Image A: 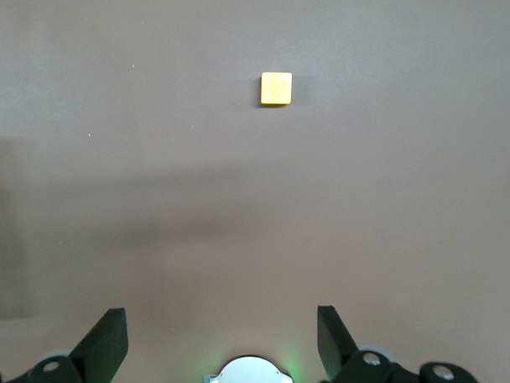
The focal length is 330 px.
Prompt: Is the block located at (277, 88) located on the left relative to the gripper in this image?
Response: No

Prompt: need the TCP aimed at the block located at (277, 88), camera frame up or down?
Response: up

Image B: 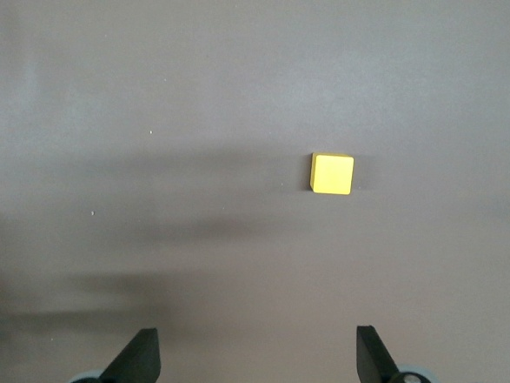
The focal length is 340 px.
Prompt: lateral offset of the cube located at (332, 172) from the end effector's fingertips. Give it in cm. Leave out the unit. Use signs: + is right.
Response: 8.2

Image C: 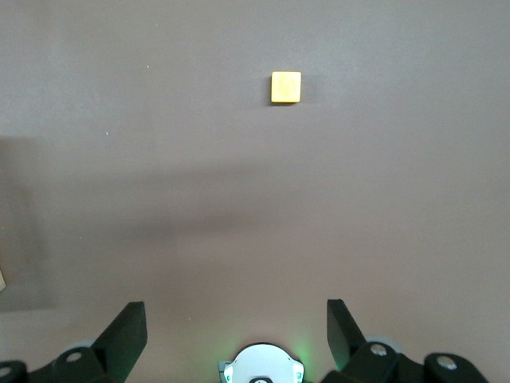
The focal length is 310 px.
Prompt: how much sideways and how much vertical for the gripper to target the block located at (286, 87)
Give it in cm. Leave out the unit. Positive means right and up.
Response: [6.5, 19.8]

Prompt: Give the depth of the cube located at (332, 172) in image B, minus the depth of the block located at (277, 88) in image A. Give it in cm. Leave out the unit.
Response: -9.9

